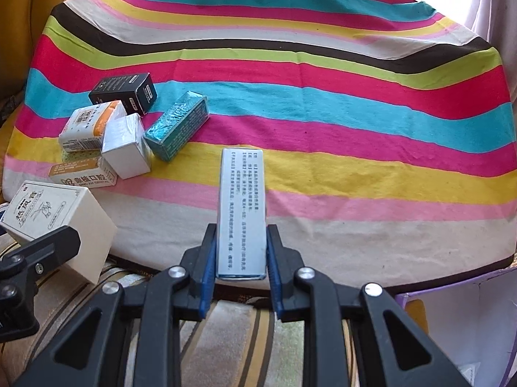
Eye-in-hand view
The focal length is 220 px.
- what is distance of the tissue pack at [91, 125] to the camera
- 7.2 inches
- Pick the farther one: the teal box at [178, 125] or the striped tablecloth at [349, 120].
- the striped tablecloth
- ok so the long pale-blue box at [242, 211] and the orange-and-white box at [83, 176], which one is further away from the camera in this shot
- the orange-and-white box
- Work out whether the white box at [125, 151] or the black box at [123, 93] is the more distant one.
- the black box
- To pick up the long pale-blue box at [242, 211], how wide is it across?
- 0.9 inches
